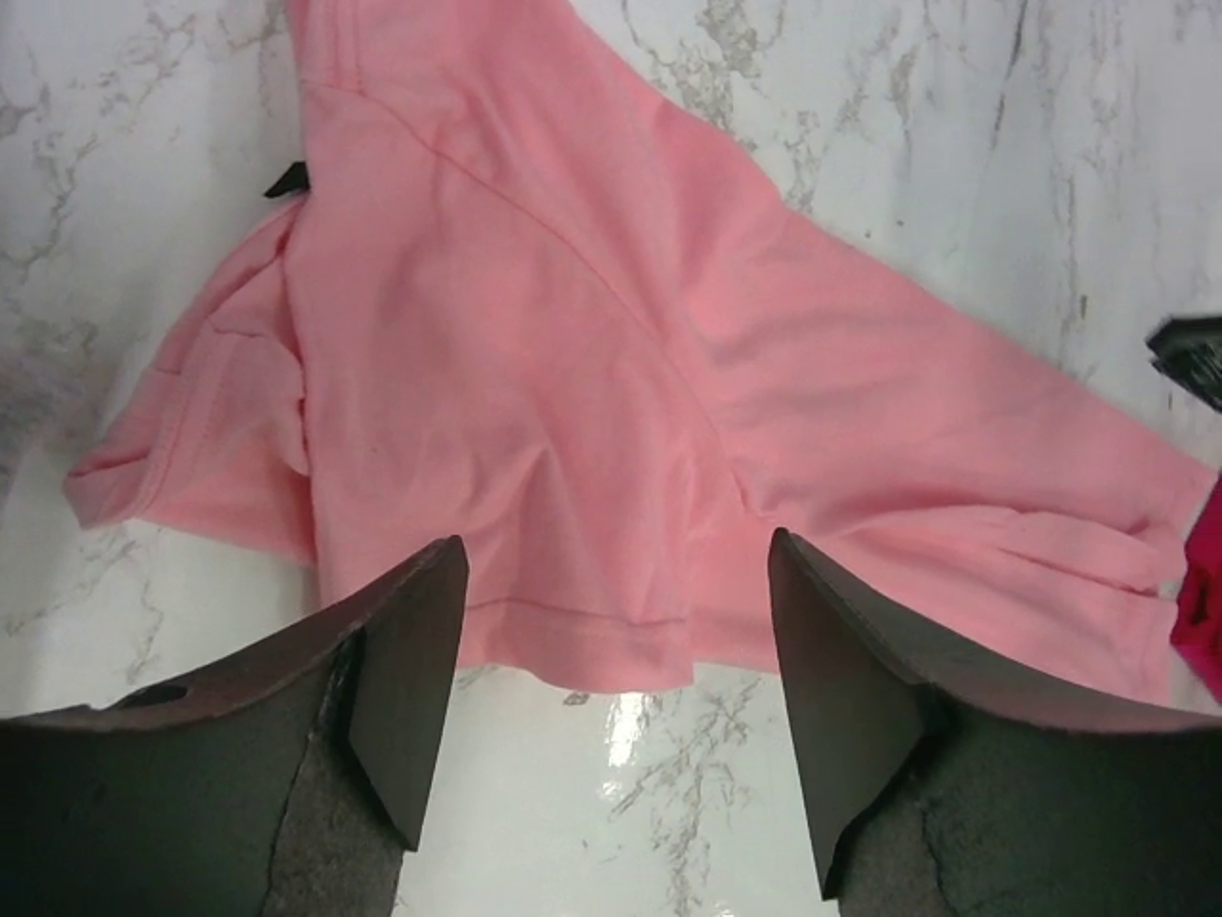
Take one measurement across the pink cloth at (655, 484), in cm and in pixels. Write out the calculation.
Physical size: about 19.8 cm
Edge pixels: (580, 688), (767, 182)
Size in the image = sqrt((767 - 580)^2 + (688 - 182)^2) = 539 px
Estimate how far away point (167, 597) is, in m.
0.212
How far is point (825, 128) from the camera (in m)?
0.319
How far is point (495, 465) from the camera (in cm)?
24.0
